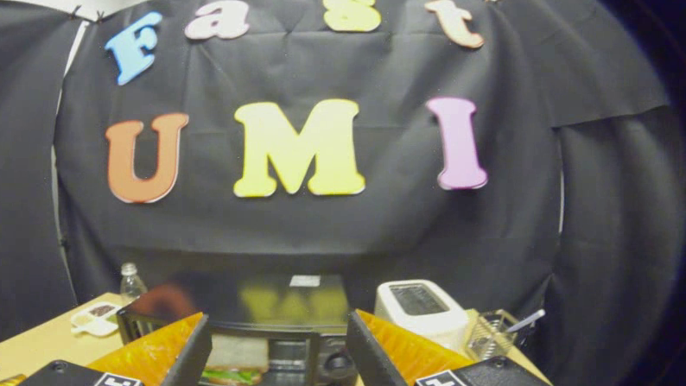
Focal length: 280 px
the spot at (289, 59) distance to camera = 78.6 cm
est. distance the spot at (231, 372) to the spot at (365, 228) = 54.0 cm
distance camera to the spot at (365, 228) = 76.5 cm
